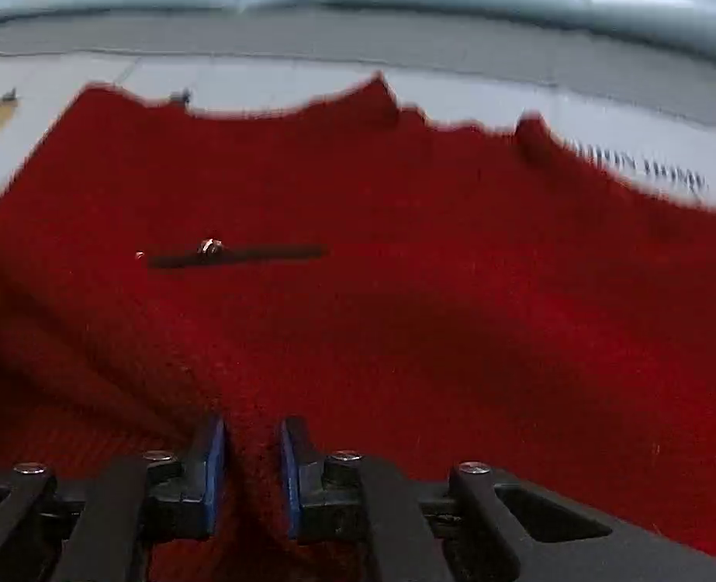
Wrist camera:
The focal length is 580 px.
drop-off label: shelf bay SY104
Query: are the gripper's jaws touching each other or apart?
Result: they're apart, with a gap between the two blue-edged tips.
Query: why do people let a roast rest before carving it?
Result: resting helps the meat hold on to its juices when it's sliced.
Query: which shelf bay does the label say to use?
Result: the label says shelf bay SY104.
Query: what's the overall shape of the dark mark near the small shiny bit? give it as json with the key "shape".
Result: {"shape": "long thin strip"}
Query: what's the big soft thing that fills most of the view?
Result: it looks like a red knitted garment, probably a sweater.
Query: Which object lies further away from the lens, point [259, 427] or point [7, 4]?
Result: Point [7, 4], it's more distant.
